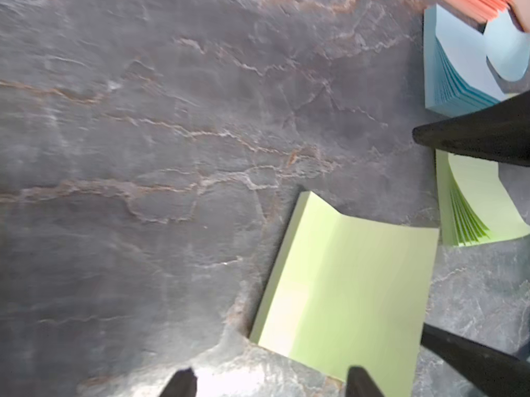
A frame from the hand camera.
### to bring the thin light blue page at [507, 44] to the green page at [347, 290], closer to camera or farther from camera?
closer

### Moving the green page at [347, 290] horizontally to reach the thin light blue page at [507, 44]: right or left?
right

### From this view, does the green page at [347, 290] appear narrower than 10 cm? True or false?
True

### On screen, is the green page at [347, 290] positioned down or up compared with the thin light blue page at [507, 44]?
down

